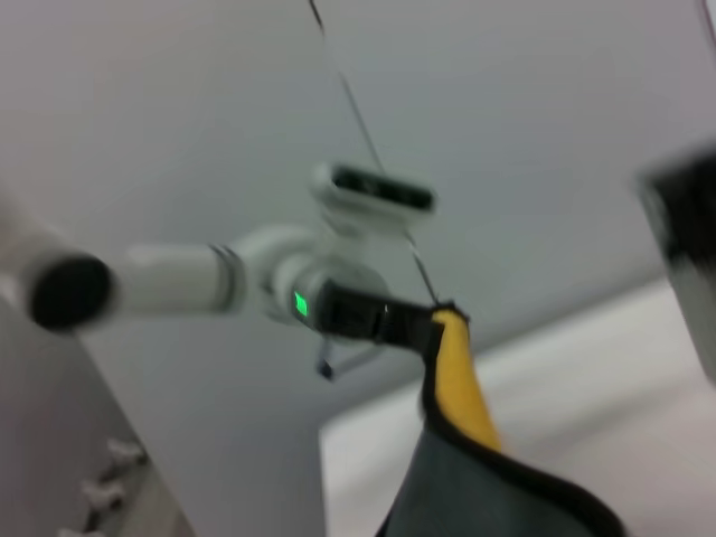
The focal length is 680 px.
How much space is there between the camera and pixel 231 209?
2.538ft

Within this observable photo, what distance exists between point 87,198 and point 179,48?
0.645 feet

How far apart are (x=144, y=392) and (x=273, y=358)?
15.9cm

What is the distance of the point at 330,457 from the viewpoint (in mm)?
708

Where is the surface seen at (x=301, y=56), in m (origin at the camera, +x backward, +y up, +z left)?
(-0.743, 0.233, 0.070)

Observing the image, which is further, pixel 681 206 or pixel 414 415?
pixel 414 415

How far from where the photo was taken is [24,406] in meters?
2.075

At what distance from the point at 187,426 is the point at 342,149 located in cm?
38.3

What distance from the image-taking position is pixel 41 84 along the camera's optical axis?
29.28 inches

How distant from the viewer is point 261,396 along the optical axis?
0.821 meters

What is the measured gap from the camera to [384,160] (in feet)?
2.517

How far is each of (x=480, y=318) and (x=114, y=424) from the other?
165.8 centimetres

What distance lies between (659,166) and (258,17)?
1.586ft

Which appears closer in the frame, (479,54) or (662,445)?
(662,445)

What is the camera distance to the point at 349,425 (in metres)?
0.762

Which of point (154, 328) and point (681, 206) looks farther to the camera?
point (154, 328)

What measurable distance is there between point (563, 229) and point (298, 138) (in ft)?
1.069

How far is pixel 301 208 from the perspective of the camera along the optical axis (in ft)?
2.542

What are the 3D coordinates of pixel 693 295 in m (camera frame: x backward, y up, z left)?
(-0.519, -0.020, -0.248)

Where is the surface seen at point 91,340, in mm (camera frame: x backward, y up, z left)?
(-800, -83, 321)

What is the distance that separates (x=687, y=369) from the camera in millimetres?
581
